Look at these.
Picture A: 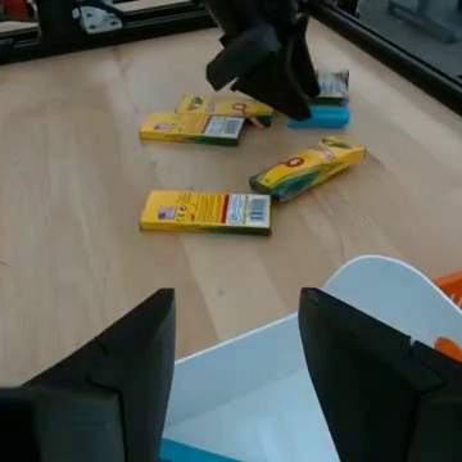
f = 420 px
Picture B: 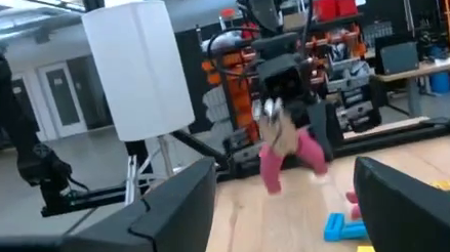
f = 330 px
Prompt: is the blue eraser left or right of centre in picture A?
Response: Right

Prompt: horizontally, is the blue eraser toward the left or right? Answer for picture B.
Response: Right

